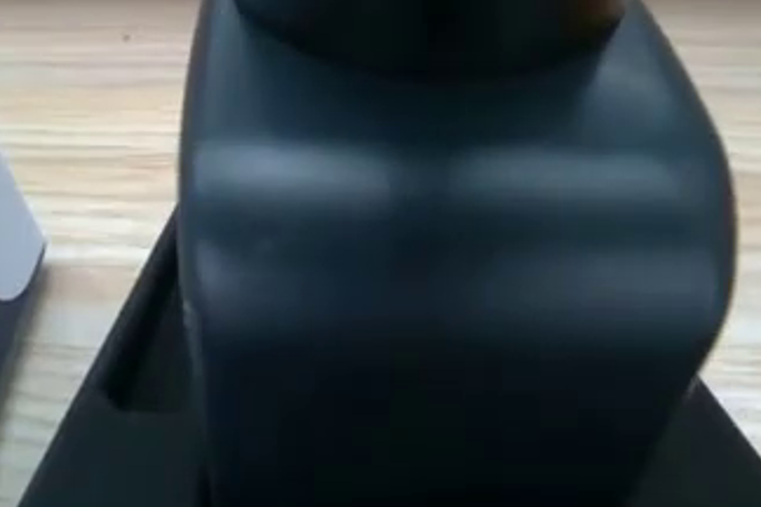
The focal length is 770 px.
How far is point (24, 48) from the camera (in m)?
0.290
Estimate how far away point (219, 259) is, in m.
0.053
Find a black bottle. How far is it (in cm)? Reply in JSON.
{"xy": [459, 226], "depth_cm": 5.2}
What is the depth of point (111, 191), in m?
0.222
